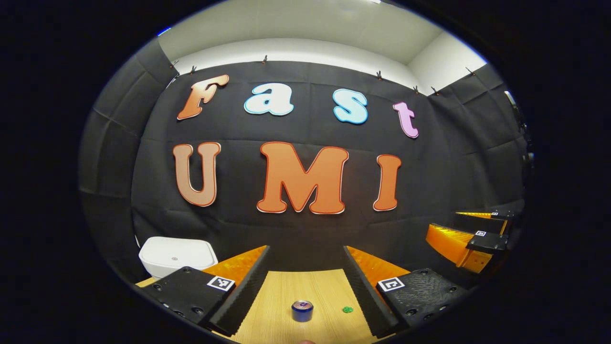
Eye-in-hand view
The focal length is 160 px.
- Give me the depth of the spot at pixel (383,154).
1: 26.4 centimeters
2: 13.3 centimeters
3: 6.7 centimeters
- 1
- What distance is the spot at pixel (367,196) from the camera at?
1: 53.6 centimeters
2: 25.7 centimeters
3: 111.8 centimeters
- 2
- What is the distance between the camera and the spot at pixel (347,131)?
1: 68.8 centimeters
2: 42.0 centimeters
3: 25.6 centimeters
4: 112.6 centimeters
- 3
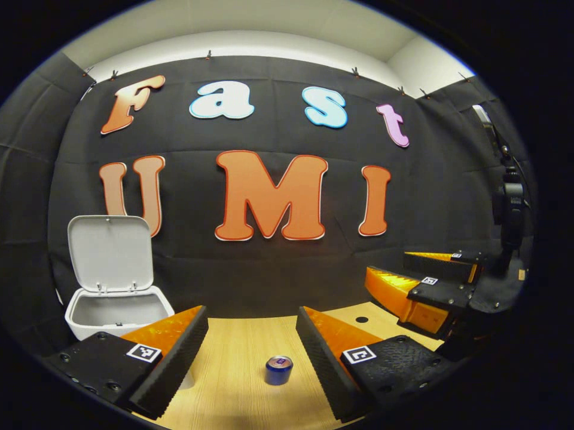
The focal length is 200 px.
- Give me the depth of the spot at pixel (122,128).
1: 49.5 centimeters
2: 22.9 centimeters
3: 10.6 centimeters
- 1
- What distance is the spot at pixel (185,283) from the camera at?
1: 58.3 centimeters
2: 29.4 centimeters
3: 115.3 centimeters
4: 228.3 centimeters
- 1
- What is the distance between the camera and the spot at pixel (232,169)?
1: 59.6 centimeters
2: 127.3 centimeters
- 1
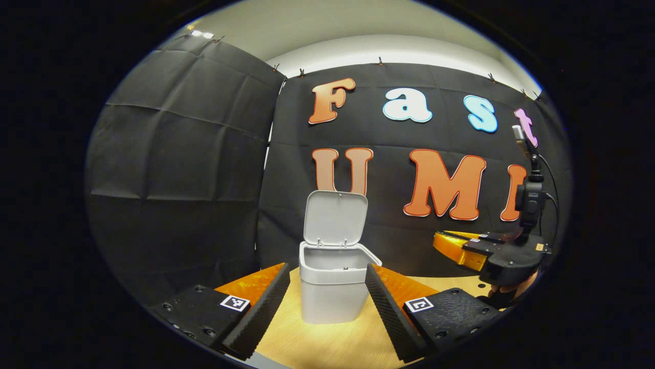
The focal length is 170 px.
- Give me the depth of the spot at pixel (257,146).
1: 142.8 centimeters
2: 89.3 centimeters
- 2
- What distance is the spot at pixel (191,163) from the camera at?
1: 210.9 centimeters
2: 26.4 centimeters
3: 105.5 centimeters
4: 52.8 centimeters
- 4
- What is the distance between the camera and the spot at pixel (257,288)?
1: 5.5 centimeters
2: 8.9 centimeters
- 2
